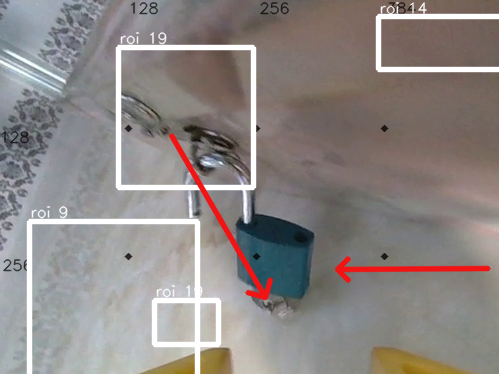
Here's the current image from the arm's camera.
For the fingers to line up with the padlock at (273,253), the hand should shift 0.8 cm left.
